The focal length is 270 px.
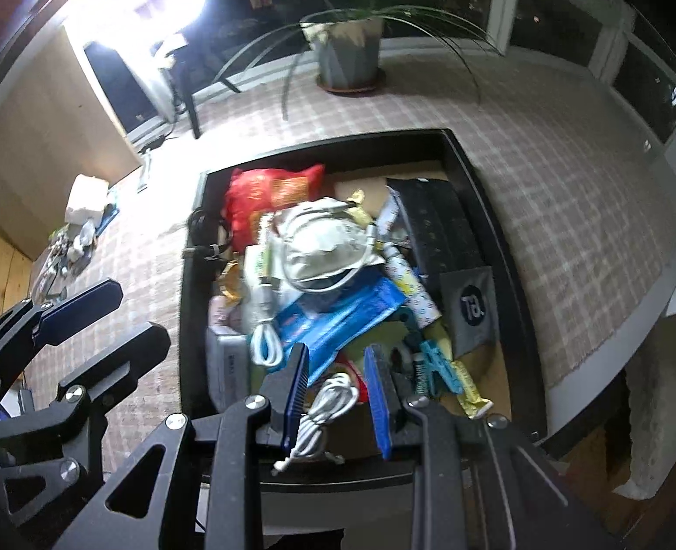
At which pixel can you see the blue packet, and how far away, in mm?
(349, 314), 213 mm

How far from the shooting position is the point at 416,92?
41.5 centimetres

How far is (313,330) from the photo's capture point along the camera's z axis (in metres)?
0.212

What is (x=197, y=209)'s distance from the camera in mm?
283

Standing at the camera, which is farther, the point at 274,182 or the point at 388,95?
the point at 388,95

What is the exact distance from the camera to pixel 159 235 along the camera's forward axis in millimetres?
353

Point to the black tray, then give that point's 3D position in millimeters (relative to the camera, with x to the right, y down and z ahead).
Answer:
(462, 169), at (148, -127, 278)

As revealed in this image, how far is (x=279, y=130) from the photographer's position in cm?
40.3

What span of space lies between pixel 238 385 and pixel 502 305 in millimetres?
255

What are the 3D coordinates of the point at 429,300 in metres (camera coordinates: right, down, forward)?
(0.081, 0.022, 0.227)

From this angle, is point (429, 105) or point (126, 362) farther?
point (429, 105)

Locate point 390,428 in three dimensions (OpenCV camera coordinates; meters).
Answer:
(0.015, 0.044, 0.068)

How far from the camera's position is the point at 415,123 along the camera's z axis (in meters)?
0.379

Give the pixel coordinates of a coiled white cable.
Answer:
[325, 410]

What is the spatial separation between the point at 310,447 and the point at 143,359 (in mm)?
138

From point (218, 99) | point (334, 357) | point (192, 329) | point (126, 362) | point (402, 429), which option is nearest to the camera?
point (402, 429)

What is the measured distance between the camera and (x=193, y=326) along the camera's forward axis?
243 millimetres

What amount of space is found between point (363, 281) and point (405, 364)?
81mm

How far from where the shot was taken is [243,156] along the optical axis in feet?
1.275

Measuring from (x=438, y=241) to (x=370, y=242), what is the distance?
70 mm
